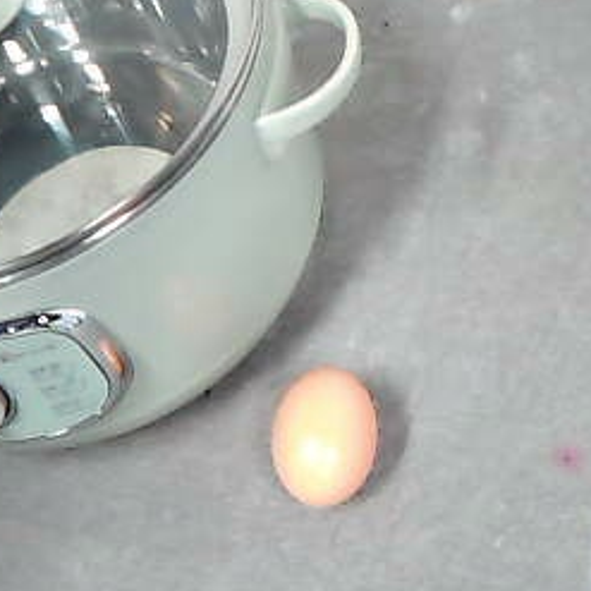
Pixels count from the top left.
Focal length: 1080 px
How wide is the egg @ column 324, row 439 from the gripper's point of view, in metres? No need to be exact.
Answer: 0.04 metres
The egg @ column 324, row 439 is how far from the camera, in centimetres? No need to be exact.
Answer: 42 centimetres
